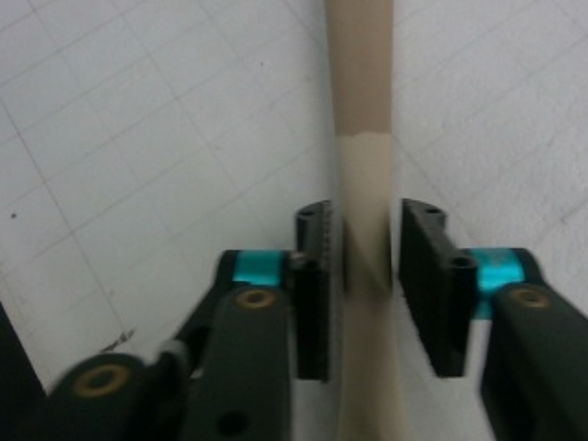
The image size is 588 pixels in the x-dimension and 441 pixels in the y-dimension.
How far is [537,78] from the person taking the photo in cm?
11.7

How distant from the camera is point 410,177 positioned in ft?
0.38

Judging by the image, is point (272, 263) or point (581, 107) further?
point (581, 107)

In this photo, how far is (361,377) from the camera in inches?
3.44

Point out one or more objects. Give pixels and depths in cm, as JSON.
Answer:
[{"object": "utensil handle", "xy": [359, 90], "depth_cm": 9.5}]

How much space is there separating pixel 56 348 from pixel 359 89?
108 millimetres

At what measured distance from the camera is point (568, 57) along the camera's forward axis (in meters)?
0.12

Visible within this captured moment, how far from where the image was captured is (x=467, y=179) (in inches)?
4.45

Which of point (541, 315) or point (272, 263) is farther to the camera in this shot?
point (272, 263)

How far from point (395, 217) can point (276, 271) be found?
0.123 feet

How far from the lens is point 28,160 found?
0.13 metres

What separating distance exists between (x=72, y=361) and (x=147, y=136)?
68 mm

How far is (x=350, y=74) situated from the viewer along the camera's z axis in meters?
0.10

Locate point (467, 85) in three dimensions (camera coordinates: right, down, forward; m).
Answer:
(0.054, -0.042, 0.119)

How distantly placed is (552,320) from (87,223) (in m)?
0.12

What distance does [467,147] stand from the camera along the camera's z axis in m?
0.12

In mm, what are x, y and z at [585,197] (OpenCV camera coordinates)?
(84, -7, 108)

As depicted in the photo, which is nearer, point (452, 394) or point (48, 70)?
point (452, 394)
